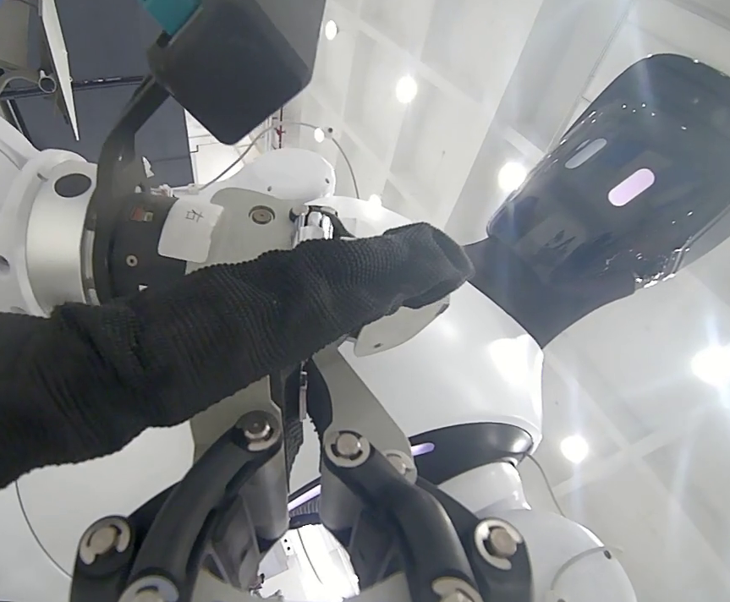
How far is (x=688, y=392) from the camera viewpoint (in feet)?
10.618

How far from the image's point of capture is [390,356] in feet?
0.897

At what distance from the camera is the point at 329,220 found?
0.189m

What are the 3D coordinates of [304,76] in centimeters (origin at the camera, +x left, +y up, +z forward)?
(1.5, 5.6, 10.3)

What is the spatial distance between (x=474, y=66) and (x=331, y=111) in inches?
98.43

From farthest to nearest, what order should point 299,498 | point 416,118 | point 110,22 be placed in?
point 416,118 > point 110,22 > point 299,498

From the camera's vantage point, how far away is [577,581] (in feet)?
0.767

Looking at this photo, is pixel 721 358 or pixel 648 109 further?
pixel 721 358

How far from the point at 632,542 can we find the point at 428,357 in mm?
4485

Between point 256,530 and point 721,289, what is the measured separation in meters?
3.912

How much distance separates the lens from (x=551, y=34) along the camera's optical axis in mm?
4091

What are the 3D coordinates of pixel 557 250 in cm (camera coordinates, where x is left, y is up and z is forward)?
(-16.9, 4.3, 38.3)

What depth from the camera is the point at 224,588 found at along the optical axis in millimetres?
58

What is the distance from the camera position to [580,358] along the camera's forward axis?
410.5 centimetres

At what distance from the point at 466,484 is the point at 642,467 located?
163.07 inches

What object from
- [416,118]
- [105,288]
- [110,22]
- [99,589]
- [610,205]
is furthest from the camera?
[416,118]

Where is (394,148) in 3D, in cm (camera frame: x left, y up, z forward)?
(-37.8, 200.7, 561.1)

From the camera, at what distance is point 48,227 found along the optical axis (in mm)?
137

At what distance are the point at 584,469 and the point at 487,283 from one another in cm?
448.5

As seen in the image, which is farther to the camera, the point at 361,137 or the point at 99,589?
the point at 361,137

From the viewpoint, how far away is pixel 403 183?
5741 millimetres

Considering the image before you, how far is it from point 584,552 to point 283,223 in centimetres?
26.2

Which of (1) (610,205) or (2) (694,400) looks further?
(2) (694,400)
